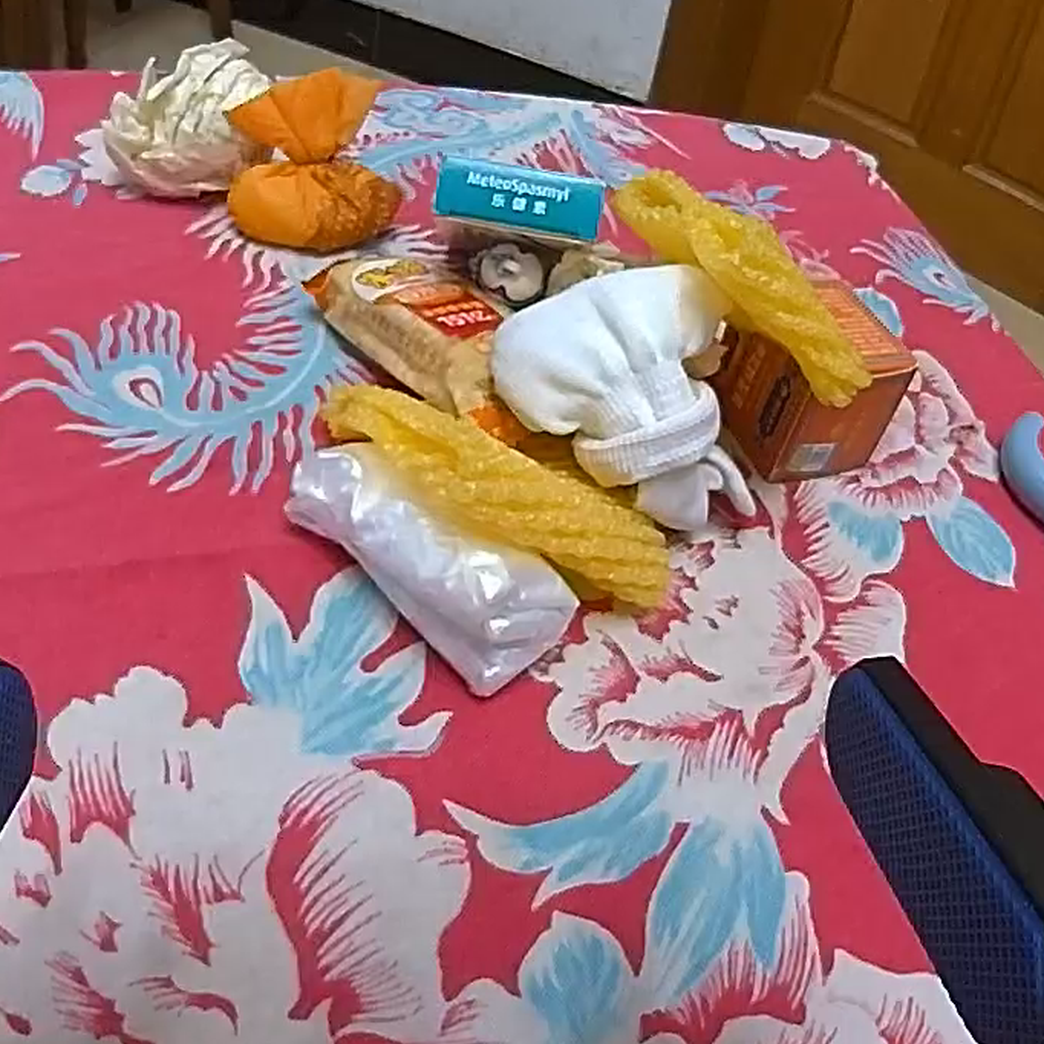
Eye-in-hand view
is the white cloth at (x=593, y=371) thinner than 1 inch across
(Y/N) N.
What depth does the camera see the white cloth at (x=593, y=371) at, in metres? Approximately 0.234 metres.
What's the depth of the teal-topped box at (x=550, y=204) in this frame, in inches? I'd estimate 10.8 inches.
